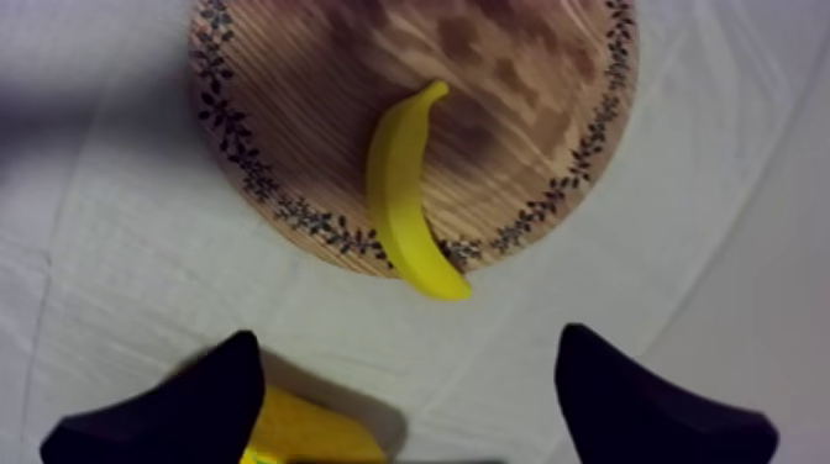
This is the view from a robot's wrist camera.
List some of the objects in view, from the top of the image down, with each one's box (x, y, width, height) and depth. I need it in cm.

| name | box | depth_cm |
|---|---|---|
| round wooden board | [191, 0, 446, 276] | 26.6 |
| yellow object | [367, 81, 105, 219] | 27.1 |
| yellow object | [241, 386, 146, 78] | 29.9 |

